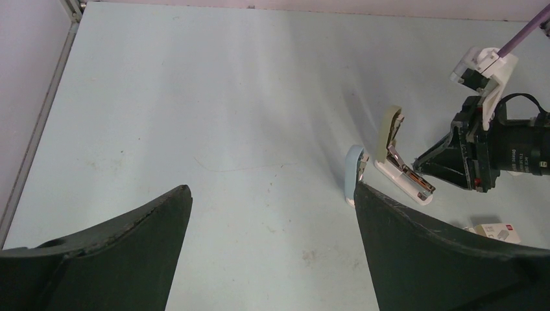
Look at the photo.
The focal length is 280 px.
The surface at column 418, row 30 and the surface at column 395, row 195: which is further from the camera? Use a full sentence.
Depth comparison of the surface at column 418, row 30 and the surface at column 395, row 195: the farther is the surface at column 418, row 30.

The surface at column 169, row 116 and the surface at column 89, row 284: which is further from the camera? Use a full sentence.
Depth comparison of the surface at column 169, row 116 and the surface at column 89, row 284: the farther is the surface at column 169, row 116.

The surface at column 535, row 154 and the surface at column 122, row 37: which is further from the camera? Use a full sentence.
Depth comparison of the surface at column 535, row 154 and the surface at column 122, row 37: the farther is the surface at column 122, row 37.

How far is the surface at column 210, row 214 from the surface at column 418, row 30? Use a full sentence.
As the crow flies, the surface at column 210, row 214 to the surface at column 418, row 30 is 63.7 centimetres.

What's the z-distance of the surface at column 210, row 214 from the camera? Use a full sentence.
The surface at column 210, row 214 appears at a camera distance of 39.8 centimetres.

